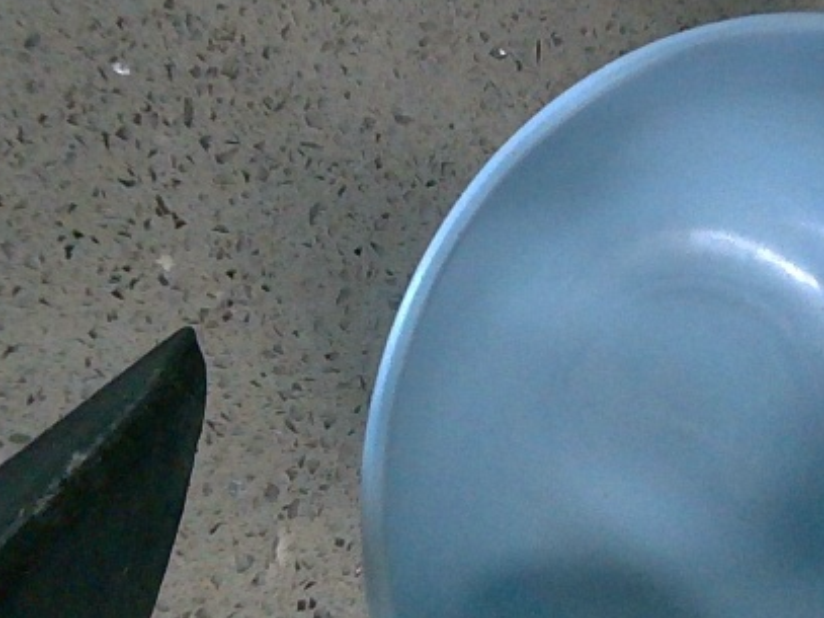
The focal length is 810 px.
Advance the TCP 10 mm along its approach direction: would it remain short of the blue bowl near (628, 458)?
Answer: Yes
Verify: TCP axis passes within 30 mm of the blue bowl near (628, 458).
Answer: No
